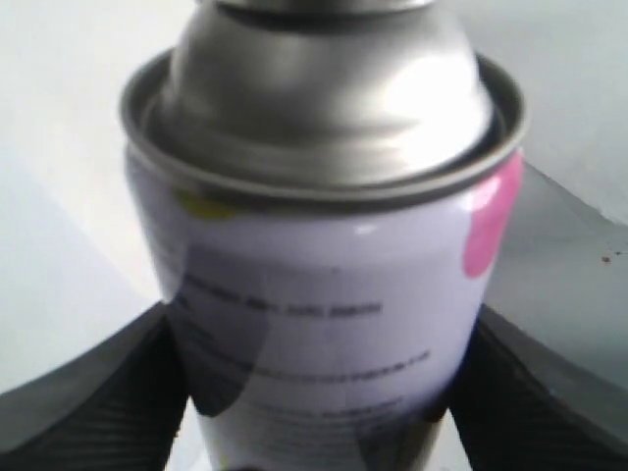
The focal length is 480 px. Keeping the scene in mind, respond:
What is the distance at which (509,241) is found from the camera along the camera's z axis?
0.807 metres

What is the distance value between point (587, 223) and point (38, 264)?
0.727 meters

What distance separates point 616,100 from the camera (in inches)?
25.79

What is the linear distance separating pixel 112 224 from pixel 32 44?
16.0 cm

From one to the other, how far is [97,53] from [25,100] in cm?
9.0

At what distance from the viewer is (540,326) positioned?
2.783ft

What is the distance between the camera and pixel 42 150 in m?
0.364

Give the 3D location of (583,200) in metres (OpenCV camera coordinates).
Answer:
(0.400, -0.024, 0.722)

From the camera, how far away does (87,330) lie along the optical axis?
0.334 metres

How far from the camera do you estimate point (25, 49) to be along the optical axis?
1.262 feet

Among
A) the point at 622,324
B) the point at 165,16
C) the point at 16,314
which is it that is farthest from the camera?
the point at 622,324

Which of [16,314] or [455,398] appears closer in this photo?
[455,398]

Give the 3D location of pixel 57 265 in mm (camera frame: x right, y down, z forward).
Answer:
(-177, 34, 338)

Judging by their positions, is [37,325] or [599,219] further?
[599,219]

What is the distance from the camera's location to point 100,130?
405 millimetres

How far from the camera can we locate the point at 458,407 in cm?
10.7

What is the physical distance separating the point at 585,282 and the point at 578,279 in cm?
1.1
